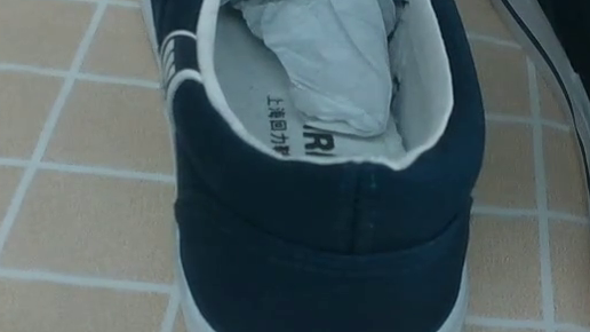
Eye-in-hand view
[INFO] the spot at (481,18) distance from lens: 35.2 centimeters.
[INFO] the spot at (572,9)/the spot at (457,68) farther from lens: The spot at (572,9).
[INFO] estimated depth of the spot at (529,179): 29.7 centimeters.
